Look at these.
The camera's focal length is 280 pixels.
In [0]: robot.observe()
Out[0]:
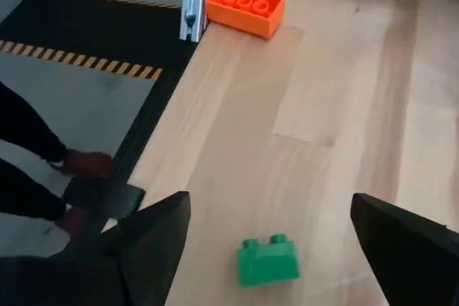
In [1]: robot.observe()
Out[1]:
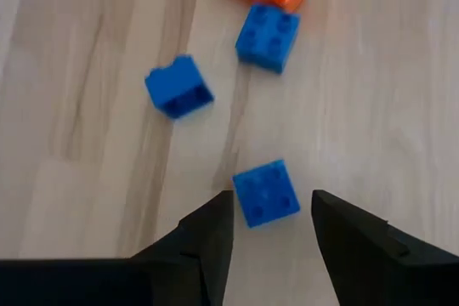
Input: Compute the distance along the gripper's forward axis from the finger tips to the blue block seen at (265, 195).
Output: 0.040 m
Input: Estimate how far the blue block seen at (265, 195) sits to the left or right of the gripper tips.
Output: left 0.002 m
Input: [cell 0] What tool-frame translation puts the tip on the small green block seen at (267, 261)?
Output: left 0.002 m, then down 0.047 m, then forward 0.020 m
